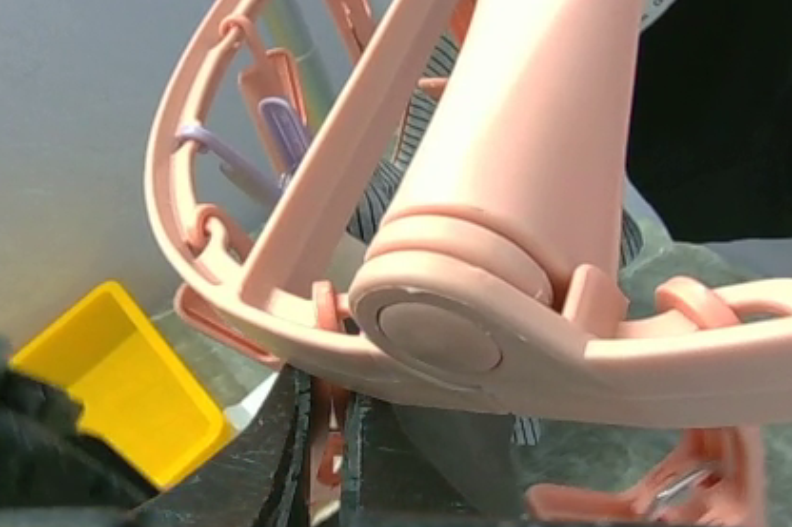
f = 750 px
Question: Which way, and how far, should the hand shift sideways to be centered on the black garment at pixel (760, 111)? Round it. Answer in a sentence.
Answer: Centering the tool tip on the black garment at pixel (760, 111) calls for a sideways translation of 8 in right.

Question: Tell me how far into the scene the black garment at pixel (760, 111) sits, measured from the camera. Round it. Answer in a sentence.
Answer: The black garment at pixel (760, 111) has a depth from the camera of 15 in.

